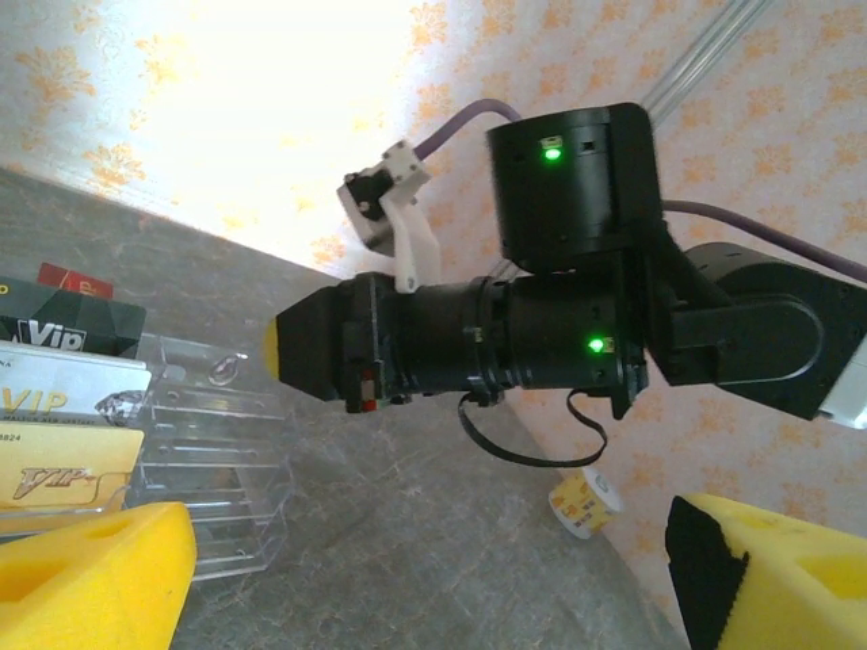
**Question:** Robot, how far are your fingertips from the gold card near [68, 474] (centimetres)? Reply in plain English.
**Answer:** Measured at the fingertips, my distance to the gold card near [68, 474] is 24.9 cm.

**Question:** the white card near [54, 393] less than 13 cm from the end effector fingertips
Return a boolean.
**Answer:** false

